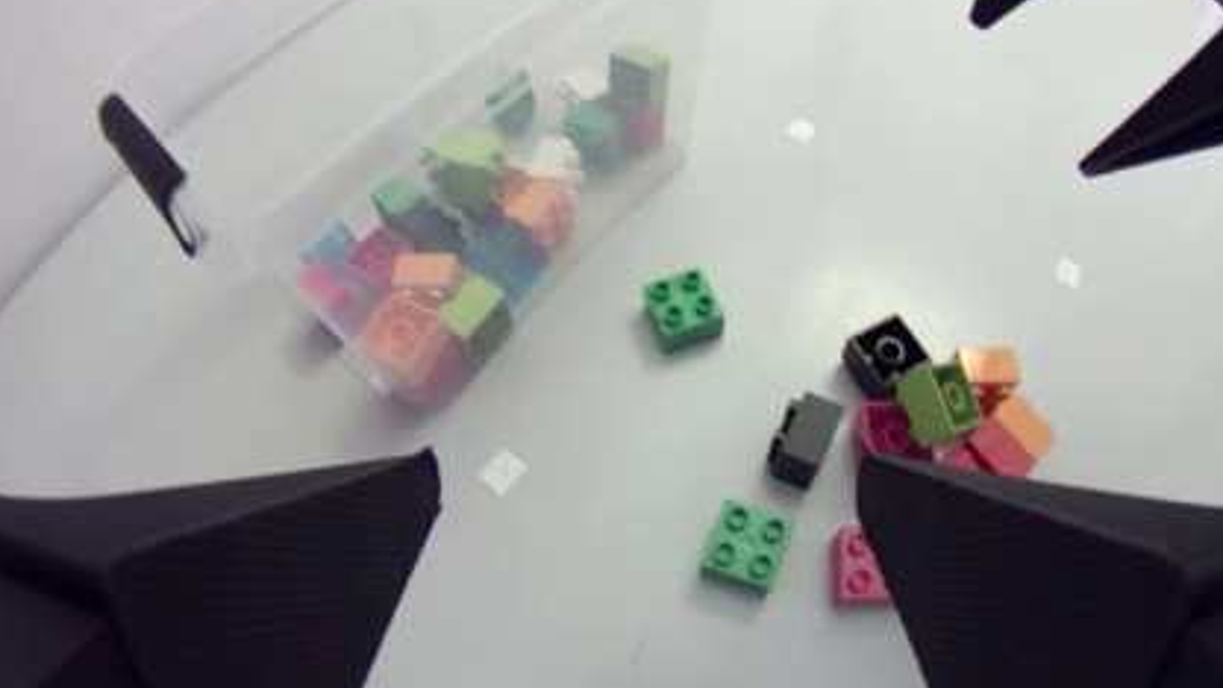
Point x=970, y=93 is 0.0 inches above the table.
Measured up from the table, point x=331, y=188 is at 6.7 inches.
